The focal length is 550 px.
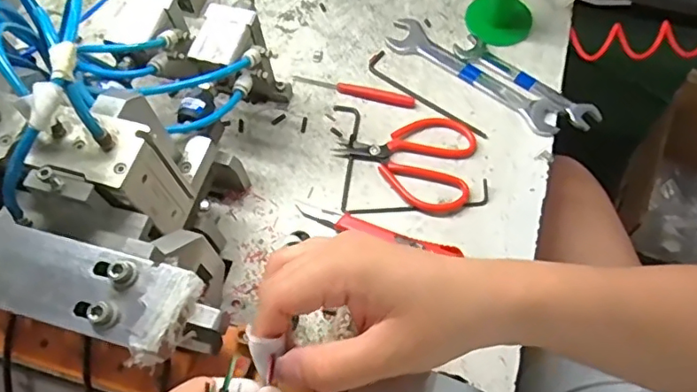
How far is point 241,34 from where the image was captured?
450 millimetres

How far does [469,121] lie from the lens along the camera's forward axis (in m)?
0.526

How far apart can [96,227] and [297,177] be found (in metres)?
0.219

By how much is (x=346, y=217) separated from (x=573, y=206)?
26.5 cm

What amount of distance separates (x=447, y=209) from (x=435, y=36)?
0.649ft

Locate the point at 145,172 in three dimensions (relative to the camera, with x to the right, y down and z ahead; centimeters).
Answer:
(-12.0, -1.4, 32.8)

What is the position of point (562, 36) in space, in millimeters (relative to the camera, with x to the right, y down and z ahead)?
(218, -162, 560)

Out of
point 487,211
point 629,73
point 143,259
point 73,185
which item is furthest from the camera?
point 629,73

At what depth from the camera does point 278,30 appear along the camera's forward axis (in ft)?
1.952

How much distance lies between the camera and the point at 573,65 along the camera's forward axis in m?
1.324

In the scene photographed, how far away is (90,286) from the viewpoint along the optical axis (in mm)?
258

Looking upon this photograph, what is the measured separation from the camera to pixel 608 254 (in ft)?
1.846

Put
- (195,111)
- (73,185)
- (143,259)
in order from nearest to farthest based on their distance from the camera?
(143,259) < (73,185) < (195,111)

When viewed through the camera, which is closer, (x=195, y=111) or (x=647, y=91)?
(x=195, y=111)

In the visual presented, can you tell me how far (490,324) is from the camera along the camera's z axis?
26.3 centimetres

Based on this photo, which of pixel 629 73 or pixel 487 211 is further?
pixel 629 73

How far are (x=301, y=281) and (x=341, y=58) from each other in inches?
14.54

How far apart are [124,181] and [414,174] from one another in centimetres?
27.0

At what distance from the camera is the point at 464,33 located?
0.575 meters

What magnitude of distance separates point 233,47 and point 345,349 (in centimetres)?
29.3

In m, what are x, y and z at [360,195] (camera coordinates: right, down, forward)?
(0.010, -0.001, 0.497)

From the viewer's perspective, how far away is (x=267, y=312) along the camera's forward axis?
0.817ft

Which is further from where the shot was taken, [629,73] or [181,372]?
[629,73]
